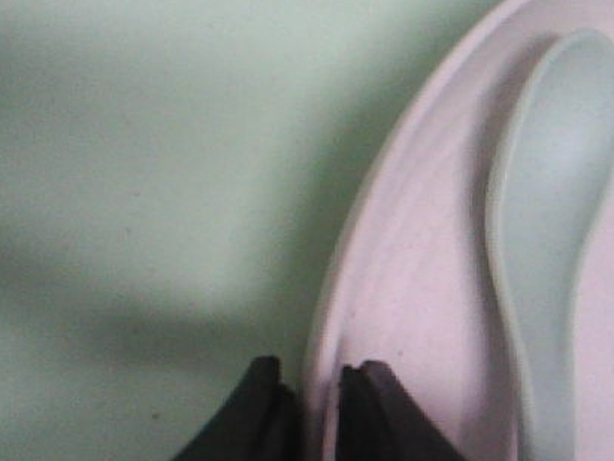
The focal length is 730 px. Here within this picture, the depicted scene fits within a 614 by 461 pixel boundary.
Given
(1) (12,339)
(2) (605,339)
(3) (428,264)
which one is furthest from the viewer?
(2) (605,339)

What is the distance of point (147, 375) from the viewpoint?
127mm

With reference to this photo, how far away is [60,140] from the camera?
12.5cm

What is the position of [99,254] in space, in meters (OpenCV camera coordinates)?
(-0.035, 0.004, 0.126)

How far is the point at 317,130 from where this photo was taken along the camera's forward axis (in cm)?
15.0

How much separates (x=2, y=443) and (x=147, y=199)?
1.80 inches

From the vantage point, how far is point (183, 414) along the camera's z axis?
130 mm

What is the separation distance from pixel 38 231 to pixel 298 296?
0.049 metres

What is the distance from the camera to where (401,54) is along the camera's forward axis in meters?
0.163

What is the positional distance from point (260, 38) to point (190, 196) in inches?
1.40

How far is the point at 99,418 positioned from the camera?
12.3 cm

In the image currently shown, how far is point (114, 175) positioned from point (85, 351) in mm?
30

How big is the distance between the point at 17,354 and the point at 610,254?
0.459 ft

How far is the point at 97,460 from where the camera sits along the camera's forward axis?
0.400 feet

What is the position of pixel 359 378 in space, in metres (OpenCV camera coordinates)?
(0.008, 0.023, 0.113)

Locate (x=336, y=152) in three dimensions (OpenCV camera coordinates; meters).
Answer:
(0.006, -0.016, 0.152)

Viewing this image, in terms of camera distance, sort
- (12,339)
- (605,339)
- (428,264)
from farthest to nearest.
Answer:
(605,339), (428,264), (12,339)

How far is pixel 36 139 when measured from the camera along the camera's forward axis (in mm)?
123

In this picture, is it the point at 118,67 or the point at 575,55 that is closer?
the point at 118,67

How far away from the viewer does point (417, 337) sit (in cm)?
15.1

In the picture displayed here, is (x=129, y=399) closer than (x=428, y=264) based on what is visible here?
Yes

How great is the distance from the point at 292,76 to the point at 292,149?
1.5cm

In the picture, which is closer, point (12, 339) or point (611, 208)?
point (12, 339)
